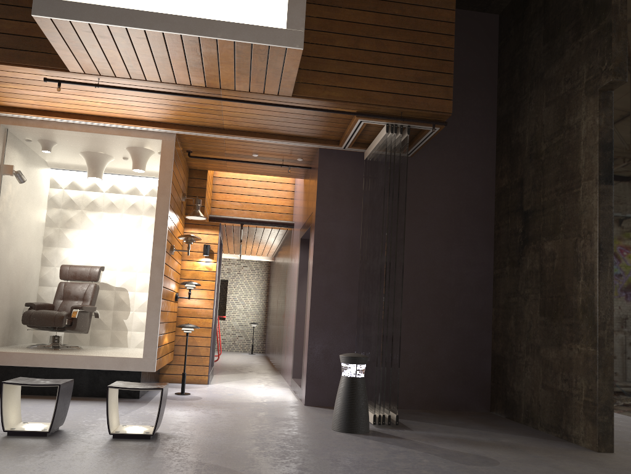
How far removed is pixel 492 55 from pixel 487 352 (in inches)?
149

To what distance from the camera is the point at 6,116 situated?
5990 mm

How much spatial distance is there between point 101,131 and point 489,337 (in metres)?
5.15

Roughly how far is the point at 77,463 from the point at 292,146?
437 cm

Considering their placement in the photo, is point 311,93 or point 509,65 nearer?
point 311,93

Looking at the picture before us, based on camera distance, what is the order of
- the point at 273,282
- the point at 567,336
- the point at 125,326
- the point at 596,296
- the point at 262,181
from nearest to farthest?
the point at 596,296 → the point at 567,336 → the point at 125,326 → the point at 262,181 → the point at 273,282

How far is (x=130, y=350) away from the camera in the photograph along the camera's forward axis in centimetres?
694

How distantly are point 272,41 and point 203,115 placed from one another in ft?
5.84

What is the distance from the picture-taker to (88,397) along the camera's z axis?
5.98 meters

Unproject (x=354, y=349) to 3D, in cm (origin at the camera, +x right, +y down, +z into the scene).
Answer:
(45, 100, 643)

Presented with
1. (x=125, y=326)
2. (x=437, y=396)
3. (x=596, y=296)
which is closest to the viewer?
(x=596, y=296)

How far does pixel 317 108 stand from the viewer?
5.27 meters

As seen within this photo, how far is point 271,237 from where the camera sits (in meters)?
10.4

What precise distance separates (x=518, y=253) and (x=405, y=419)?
2.26m

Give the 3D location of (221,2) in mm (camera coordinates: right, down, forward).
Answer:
(-1027, -2854, 5964)

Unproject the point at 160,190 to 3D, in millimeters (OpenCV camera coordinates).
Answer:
(-1746, -831, 6148)

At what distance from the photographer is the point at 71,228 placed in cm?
759

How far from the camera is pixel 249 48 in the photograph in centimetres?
429

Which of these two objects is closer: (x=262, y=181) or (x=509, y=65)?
(x=509, y=65)

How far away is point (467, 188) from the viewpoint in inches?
269

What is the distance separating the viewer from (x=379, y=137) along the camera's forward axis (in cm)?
577

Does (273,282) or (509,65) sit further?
(273,282)

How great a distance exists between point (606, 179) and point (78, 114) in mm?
5365
